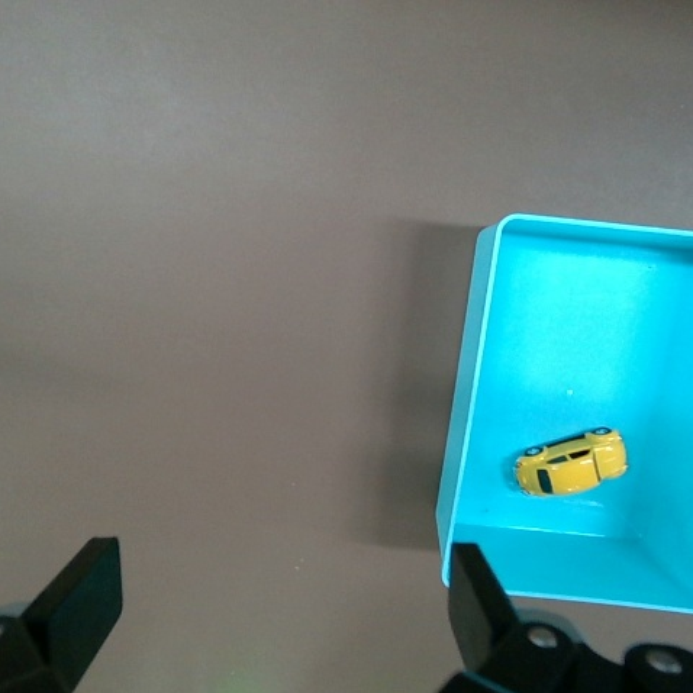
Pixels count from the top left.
how far is the car in front of gripper along the direction its pointing
Reply in plain English. Answer: 0.356 m ahead.
I need to center on the car. Shift left or right? Reply in plain English. Answer: It's right for the car.
